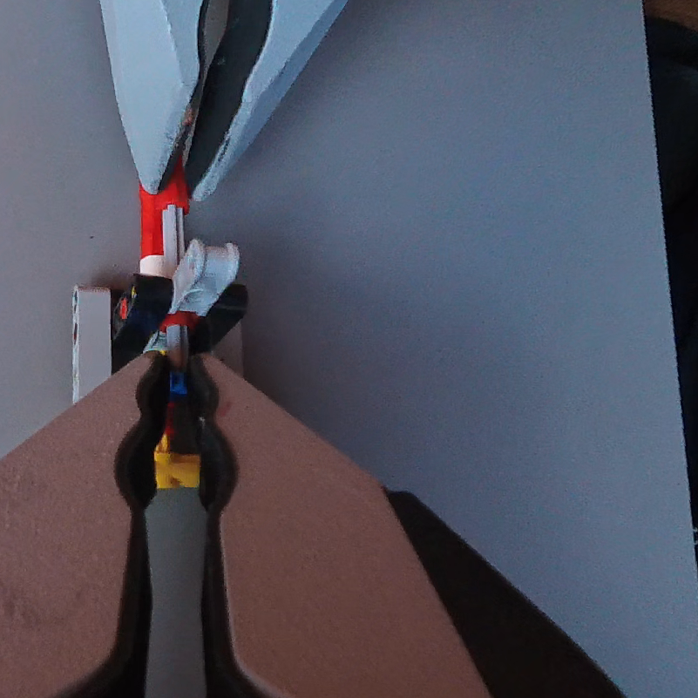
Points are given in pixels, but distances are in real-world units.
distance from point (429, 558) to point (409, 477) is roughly 0.100 m
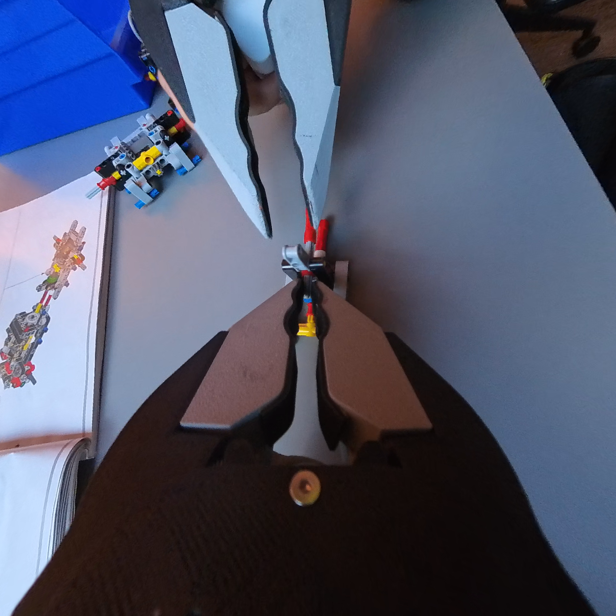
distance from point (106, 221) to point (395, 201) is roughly 0.254 m
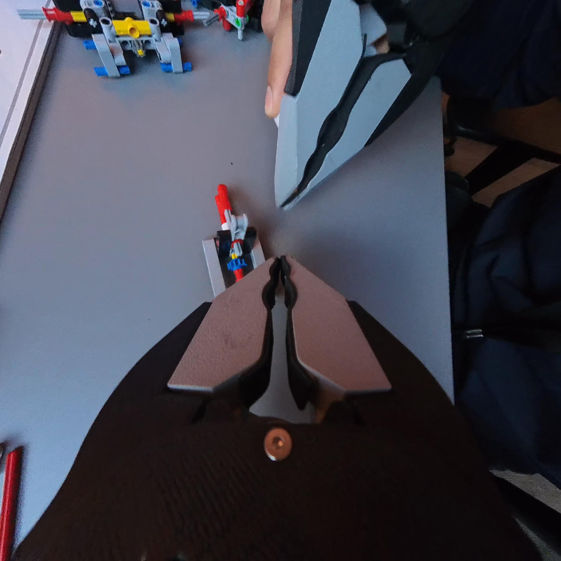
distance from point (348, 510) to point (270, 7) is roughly 0.221 m
